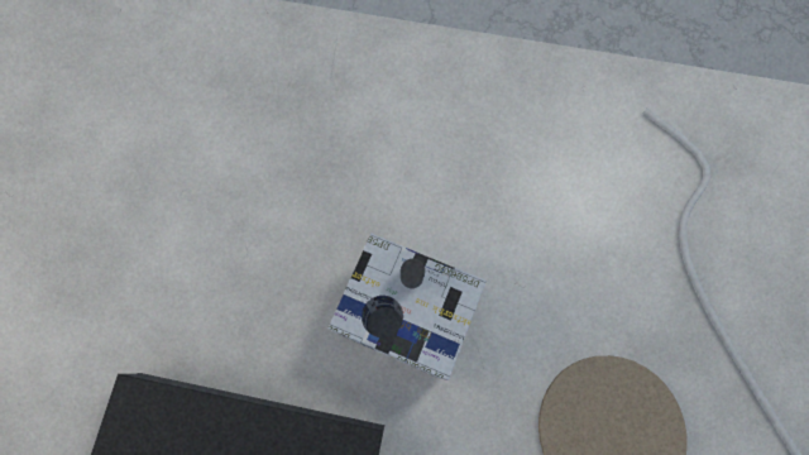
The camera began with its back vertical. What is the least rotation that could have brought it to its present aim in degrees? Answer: 75
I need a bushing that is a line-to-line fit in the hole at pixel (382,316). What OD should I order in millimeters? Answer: 23
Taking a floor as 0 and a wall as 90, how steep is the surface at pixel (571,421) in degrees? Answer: 0
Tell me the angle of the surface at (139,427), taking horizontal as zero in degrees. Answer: 0
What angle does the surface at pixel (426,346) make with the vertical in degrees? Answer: 90
